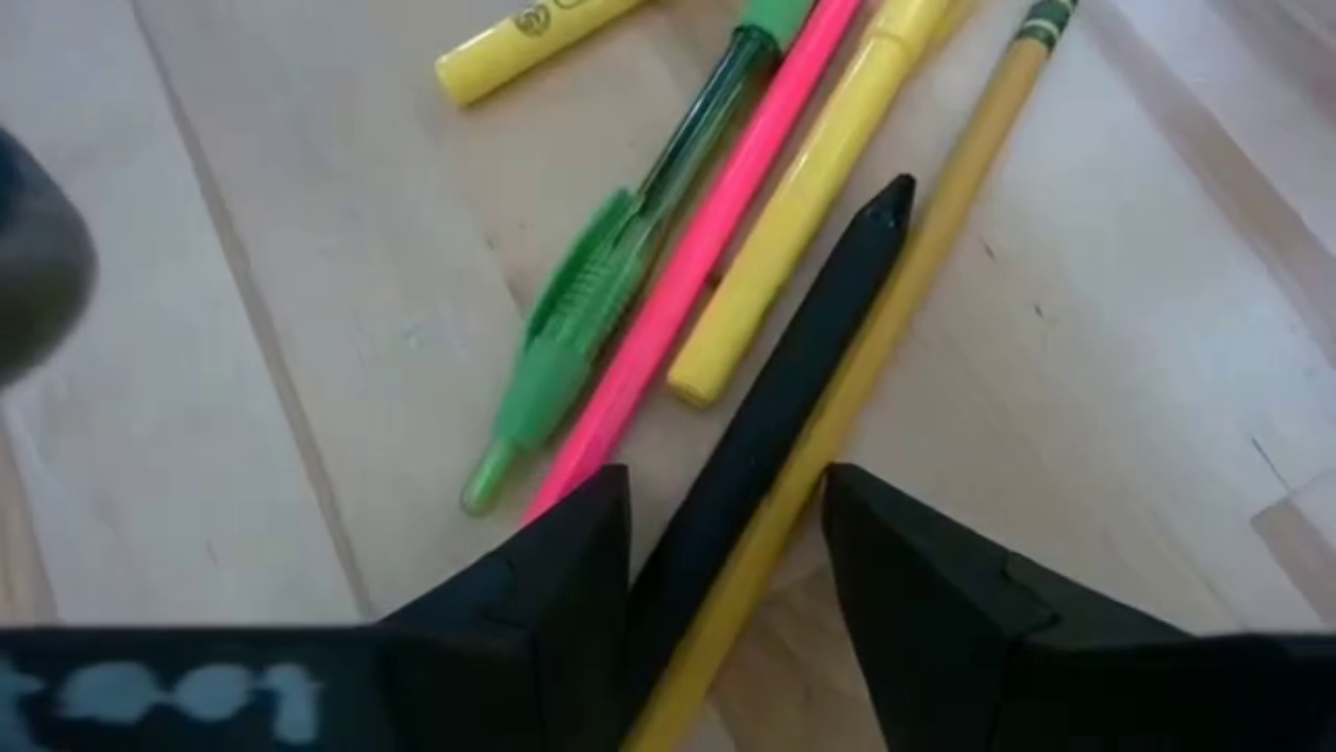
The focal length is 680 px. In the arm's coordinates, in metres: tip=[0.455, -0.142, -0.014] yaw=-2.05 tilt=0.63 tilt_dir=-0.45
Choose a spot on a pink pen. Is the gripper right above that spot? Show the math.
Pink pen: at (700, 264)
Spot straight below the gripper: (735, 501)
Offset right in the picture ≈ -0.005 m
Offset up in the picture ≈ 0.033 m
Picture right, in the arm's axes = (cos(yaw), sin(yaw)) = (cos(-2.05), sin(-2.05)) = (-0.461, -0.887)
Picture up, in the arm's axes = (-sin(yaw), cos(yaw)) = (0.887, -0.461)
Move = offset right · picture right + offset up · picture up = -0.005 · (-0.461, -0.887) + 0.033 · (0.887, -0.461) = (0.032, -0.011) m
Target = tip + move = (0.455, -0.142) + (0.032, -0.011) = (0.487, -0.153) m
Length of the move = √(0.032² + (-0.011)²) = 0.034 m
Lined up (within 0.02 m)? 0.034 ≥ 0.02, so no
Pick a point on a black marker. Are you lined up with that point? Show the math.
Black marker: at (804, 366)
Spot straight below the gripper: (735, 501)
Offset right in the picture ≈ 0.010 m
Offset up in the picture ≈ 0.018 m
Picture right, in the arm's axes = (cos(yaw), sin(yaw)) = (cos(-2.05), sin(-2.05)) = (-0.461, -0.887)
Picture up, in the arm's axes = (-sin(yaw), cos(yaw)) = (0.887, -0.461)
Move = offset right · picture right + offset up · picture up = 0.010 · (-0.461, -0.887) + 0.018 · (0.887, -0.461) = (0.011, -0.017) m
Target = tip + move = (0.455, -0.142) + (0.011, -0.017) = (0.466, -0.159) m
Length of the move = √(0.011² + (-0.017)²) = 0.02025 m
Lined up (within 0.02 m)? 0.02025 ≥ 0.02, so no
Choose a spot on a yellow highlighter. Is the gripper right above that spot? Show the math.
Yellow highlighter: at (531, 49)
Spot straight below the gripper: (735, 501)
Offset right in the picture ≈ -0.032 m
Offset up in the picture ≈ 0.071 m
Picture right, in the arm's axes = (cos(yaw), sin(yaw)) = (cos(-2.05), sin(-2.05)) = (-0.461, -0.887)
Picture up, in the arm's axes = (-sin(yaw), cos(yaw)) = (0.887, -0.461)
Move = offset right · picture right + offset up · picture up = -0.032 · (-0.461, -0.887) + 0.071 · (0.887, -0.461) = (0.078, -0.004) m
Target = tip + move = (0.455, -0.142) + (0.078, -0.004) = (0.533, -0.146) m
Length of the move = √(0.078² + (-0.004)²) = 0.078 m
Lined up (within 0.02 m)? 0.078 ≥ 0.02, so no
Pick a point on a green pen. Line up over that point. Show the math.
Green pen: at (606, 283)
Spot straight below the gripper: (735, 501)
Offset right in the picture ≈ -0.019 m
Offset up in the picture ≈ 0.031 m
Picture right, in the arm's axes = (cos(yaw), sin(yaw)) = (cos(-2.05), sin(-2.05)) = (-0.461, -0.887)
Picture up, in the arm's axes = (-sin(yaw), cos(yaw)) = (0.887, -0.461)
Move = offset right · picture right + offset up · picture up = -0.019 · (-0.461, -0.887) + 0.031 · (0.887, -0.461) = (0.036, 0.003) m
Target = tip + move = (0.455, -0.142) + (0.036, 0.003) = (0.491, -0.139) m
Length of the move = √(0.036² + 0.003²) = 0.036 m
Lined up before moving (within 0.02 m)? 0.036 ≥ 0.02, so no
